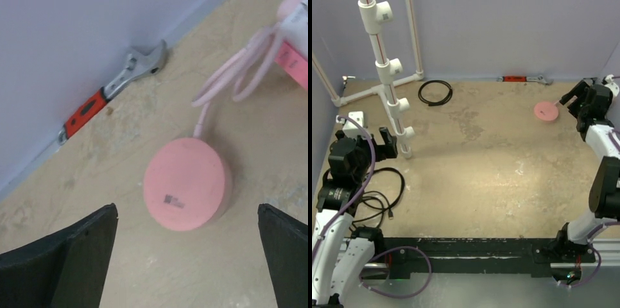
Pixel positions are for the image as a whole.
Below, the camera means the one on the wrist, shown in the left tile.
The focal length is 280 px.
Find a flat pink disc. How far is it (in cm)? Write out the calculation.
Position in the image: (188, 183)
Endpoints: (154, 218), (218, 154)
Size in pixels = √((218 − 154)² + (218 − 154)²) = 91 px
Actual size ≈ 10.0 cm
Depth = focal length × actual size / size in pixels = 280 × 10.0 / 91 = 30.8 cm
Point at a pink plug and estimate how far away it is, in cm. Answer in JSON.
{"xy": [301, 65], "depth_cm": 22.8}
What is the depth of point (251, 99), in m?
0.32
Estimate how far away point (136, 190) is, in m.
0.36
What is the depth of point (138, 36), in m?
0.40
